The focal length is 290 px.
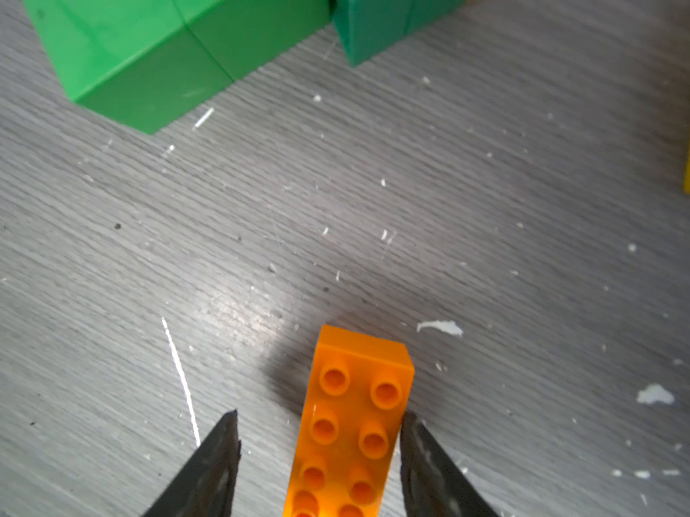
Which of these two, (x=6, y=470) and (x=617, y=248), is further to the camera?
(x=6, y=470)

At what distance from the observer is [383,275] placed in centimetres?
10.4

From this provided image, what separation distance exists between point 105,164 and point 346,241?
0.312ft

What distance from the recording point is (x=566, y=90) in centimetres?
9.5

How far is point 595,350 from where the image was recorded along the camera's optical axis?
10.4cm

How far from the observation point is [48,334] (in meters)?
0.113

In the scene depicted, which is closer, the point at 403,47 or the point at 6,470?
the point at 403,47

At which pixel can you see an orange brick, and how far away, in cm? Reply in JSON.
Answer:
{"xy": [355, 425], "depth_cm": 8.1}

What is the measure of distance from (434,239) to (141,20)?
0.323 ft

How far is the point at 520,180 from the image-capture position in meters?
0.099

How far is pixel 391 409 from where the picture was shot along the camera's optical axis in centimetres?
8.1

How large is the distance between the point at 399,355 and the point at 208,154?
0.091 meters

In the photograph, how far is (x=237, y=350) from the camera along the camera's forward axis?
110 mm

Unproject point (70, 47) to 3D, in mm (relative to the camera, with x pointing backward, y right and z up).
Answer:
(-68, -69, 49)

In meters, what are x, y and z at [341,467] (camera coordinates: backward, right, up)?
(-0.083, -0.001, -0.056)

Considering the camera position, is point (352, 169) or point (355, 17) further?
point (352, 169)

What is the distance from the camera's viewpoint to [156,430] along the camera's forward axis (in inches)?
4.53

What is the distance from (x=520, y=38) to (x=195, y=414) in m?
0.169
